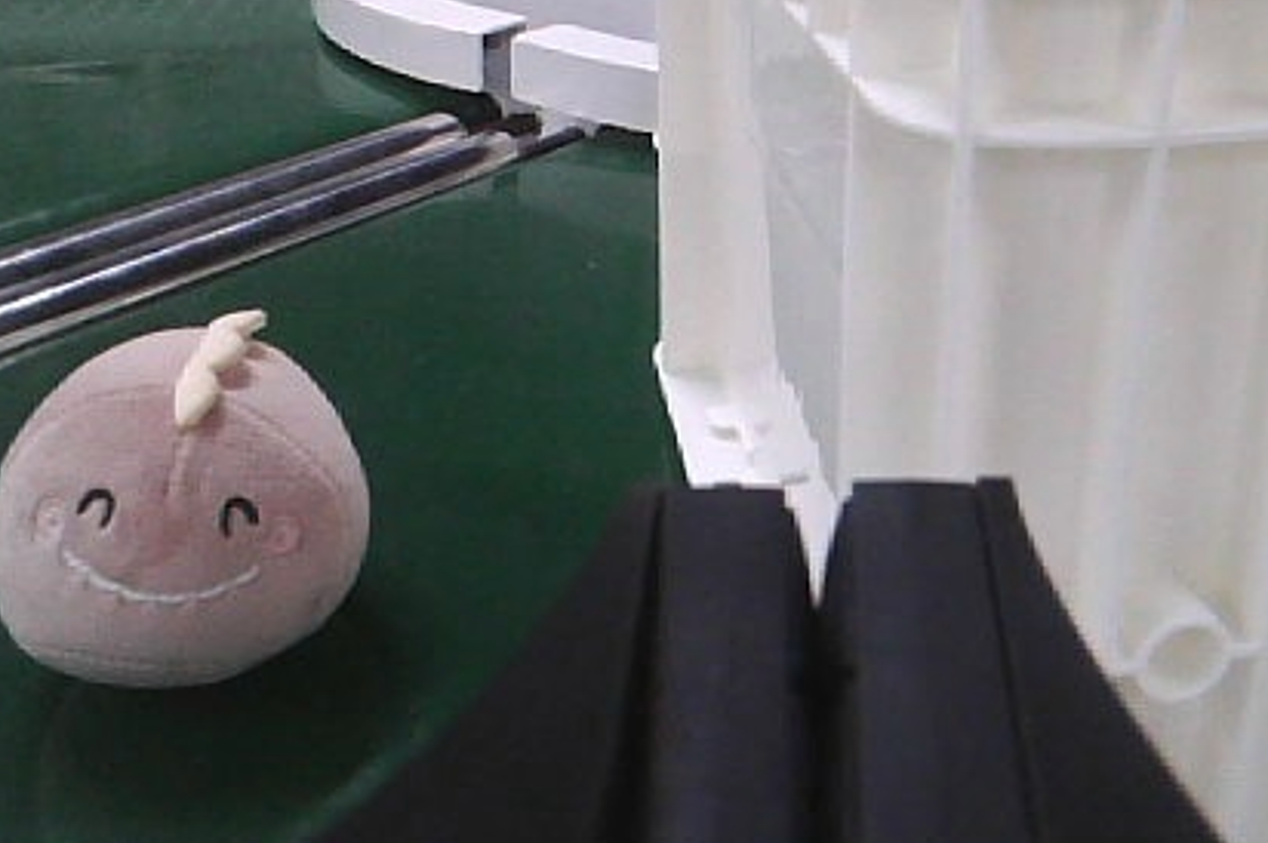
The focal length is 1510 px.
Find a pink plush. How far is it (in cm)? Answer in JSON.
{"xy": [180, 499], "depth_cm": 33.1}
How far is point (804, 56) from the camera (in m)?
0.28
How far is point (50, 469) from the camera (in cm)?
33.1
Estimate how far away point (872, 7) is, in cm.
22.5
